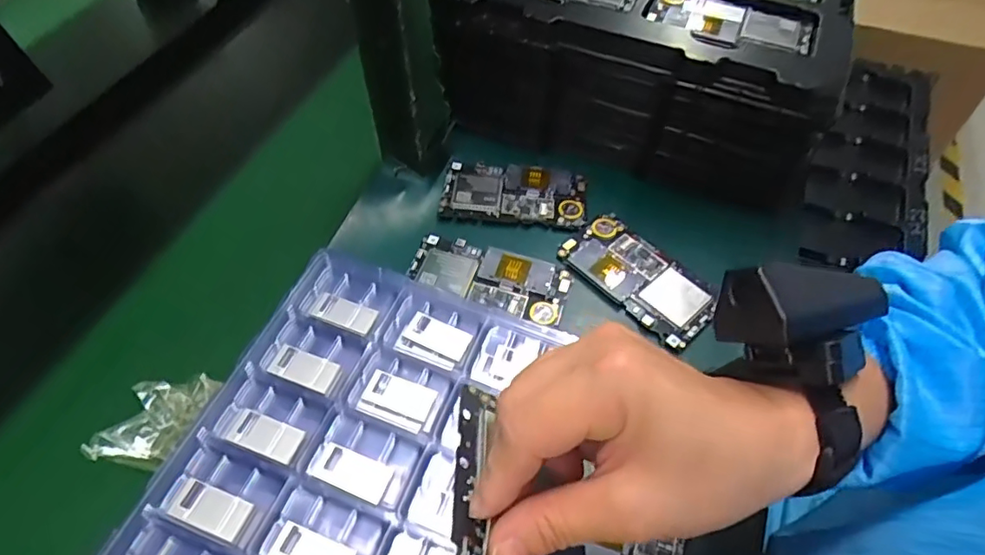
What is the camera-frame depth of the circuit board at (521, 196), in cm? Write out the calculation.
Edges: (442, 190), (587, 204)
True span across the line of sight ≈ 12.6 cm
Apparent span = √((587 − 442)² + (204 − 190)²) = 146 px
Focal length ≈ 570 px
Distance from the camera = focal length × true span ÷ apparent span = 570 × 12.6 ÷ 146 = 49.2 cm
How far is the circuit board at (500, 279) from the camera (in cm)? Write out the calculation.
Edges: (418, 248), (565, 300)
True span across the line of sight ≈ 12.3 cm
Apparent span = √((565 − 418)² + (300 − 248)²) = 156 px
Distance from the camera = focal length × true span ÷ apparent span = 570 × 12.3 ÷ 156 = 44.9 cm
